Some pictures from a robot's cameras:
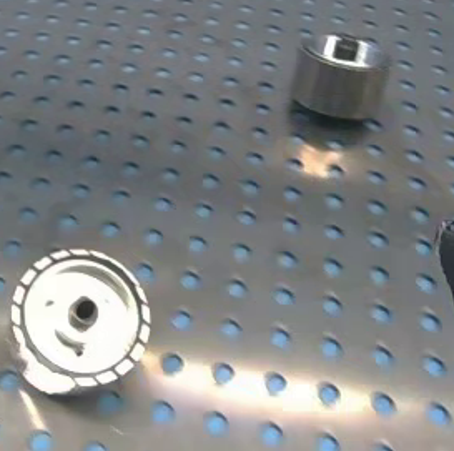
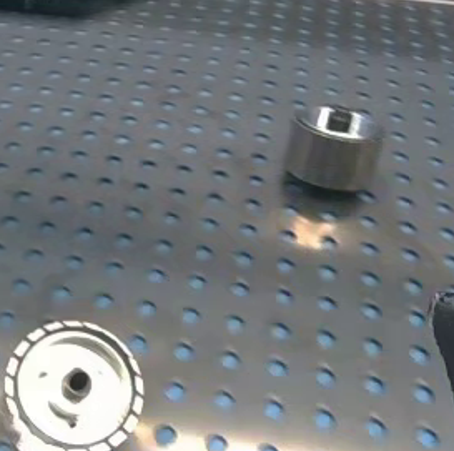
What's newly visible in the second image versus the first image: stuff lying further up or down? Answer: Up
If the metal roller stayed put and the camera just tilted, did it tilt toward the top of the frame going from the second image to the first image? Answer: No
